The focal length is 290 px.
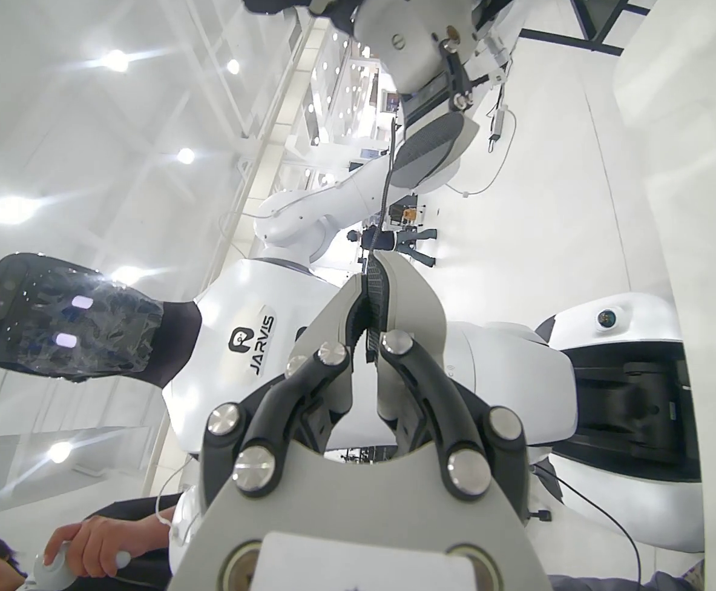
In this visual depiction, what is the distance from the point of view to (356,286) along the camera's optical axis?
115mm

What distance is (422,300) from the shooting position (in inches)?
3.94

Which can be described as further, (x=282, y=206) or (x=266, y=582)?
(x=282, y=206)

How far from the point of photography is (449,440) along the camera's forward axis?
0.214 ft

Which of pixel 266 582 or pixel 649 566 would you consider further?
pixel 649 566

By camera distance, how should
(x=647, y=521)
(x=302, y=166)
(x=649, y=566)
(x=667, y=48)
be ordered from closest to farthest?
(x=667, y=48) → (x=647, y=521) → (x=649, y=566) → (x=302, y=166)

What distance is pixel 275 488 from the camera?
2.36 inches

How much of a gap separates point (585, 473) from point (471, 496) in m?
0.954

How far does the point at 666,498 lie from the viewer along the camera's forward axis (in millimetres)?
522

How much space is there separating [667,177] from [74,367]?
780 millimetres

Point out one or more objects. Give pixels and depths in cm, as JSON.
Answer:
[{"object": "white label", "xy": [358, 570], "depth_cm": 5.0}]

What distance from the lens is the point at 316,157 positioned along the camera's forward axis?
4816 millimetres

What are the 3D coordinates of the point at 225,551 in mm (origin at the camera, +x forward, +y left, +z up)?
(52, 23, -46)

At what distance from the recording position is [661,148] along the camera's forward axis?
0.308 metres

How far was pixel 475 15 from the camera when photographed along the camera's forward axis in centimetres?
17.9

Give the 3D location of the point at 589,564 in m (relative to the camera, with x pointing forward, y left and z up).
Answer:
(0.973, -0.811, -0.948)

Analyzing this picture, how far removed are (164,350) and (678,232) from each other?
666mm

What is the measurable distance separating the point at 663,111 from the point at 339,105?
6.420m
